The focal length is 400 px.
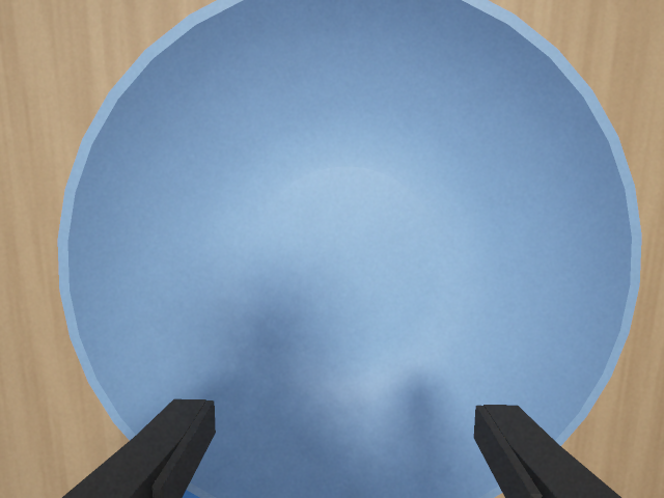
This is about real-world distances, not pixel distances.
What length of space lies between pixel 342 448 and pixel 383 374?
32mm

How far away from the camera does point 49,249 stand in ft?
0.522

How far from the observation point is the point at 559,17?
146 millimetres

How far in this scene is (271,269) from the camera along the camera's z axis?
0.157 meters

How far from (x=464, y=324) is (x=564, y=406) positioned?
4.2 cm

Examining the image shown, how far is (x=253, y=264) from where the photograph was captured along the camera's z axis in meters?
0.157

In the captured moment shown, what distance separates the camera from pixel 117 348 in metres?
0.132

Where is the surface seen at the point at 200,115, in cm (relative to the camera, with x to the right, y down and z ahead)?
(-4.3, -4.3, 13.0)

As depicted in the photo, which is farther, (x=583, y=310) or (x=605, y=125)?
(x=583, y=310)

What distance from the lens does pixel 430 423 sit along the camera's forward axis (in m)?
0.154

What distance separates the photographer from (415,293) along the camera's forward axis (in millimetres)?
160

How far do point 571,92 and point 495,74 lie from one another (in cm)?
2.2

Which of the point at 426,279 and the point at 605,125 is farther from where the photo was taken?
the point at 426,279

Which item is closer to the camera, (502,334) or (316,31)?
(316,31)

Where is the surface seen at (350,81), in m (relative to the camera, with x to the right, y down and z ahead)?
(0.006, -0.057, 0.135)

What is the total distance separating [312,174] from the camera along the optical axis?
0.151m

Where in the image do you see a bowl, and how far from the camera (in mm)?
[350,242], 156 mm
